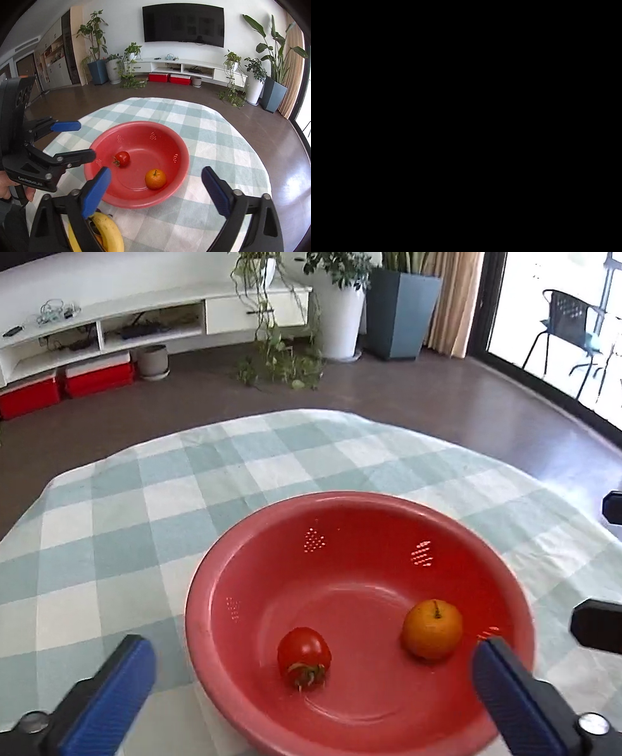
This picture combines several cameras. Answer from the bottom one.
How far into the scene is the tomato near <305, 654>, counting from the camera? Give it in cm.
~20.7 centimetres
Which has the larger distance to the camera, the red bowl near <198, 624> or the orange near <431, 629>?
The orange
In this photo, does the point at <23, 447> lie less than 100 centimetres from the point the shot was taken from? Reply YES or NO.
NO
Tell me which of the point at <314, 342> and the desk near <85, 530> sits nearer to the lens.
The desk near <85, 530>
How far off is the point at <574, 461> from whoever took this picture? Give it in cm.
~150.4 centimetres
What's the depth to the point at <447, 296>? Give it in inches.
~85.6 inches
